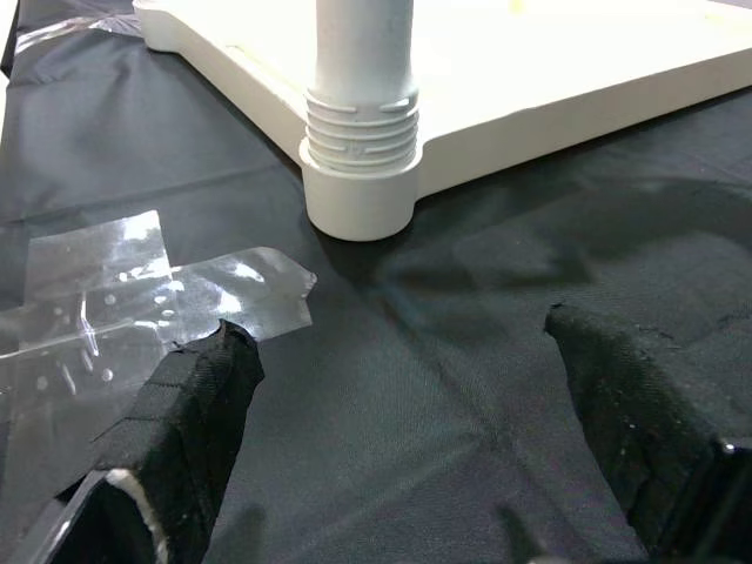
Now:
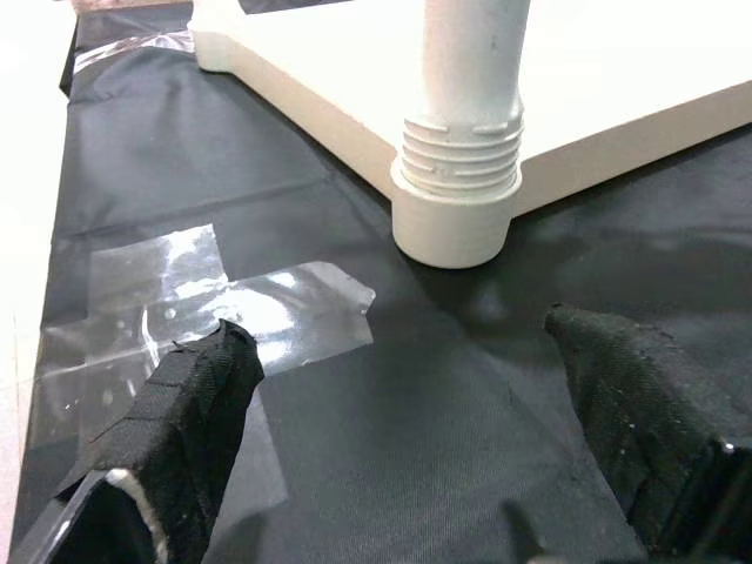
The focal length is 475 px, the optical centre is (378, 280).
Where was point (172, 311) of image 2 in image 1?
[112, 298]
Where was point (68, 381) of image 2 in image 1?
[2, 367]
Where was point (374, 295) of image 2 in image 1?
[315, 279]
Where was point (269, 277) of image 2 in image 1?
[213, 263]
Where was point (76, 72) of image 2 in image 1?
[18, 53]
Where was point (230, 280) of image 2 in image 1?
[173, 265]
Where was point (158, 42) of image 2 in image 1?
[106, 25]
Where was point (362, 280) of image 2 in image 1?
[303, 264]
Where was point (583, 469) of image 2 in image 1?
[504, 438]
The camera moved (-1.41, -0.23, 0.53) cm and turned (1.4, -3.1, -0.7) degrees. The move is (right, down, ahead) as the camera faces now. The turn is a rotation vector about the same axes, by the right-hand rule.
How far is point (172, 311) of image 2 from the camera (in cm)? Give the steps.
Match in image 1: (112, 298)
Lens distortion: small
Corrected for the turn = (112, 298) rotated by (-1.4, 3.1, 0.7) degrees = (144, 306)
Parallax in x = 144 − 172 = -28 px
Pixels from centre = 144 − 378 = -234 px
Depth = (focal length × move right − pixels from centre × move ahead) / parallax = (475 × (-1.41) − (-234) × 0.53) / (-28) = (-669.75 − (-124.02)) / (-28) = -545.73 / (-28) = 19.5 cm
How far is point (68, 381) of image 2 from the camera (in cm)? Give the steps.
Match in image 1: (2, 367)
Lens distortion: small
Corrected for the turn = (2, 367) rotated by (-1.4, 3.1, 0.7) degrees = (40, 371)
Parallax in x = 40 − 68 = -28 px
Pixels from centre = 40 − 378 = -338 px
Depth = (focal length × move right − pixels from centre × move ahead) / parallax = (475 × (-1.41) − (-338) × 0.53) / (-28) = (-669.75 − (-179.14)) / (-28) = -490.61 / (-28) = 17.5 cm
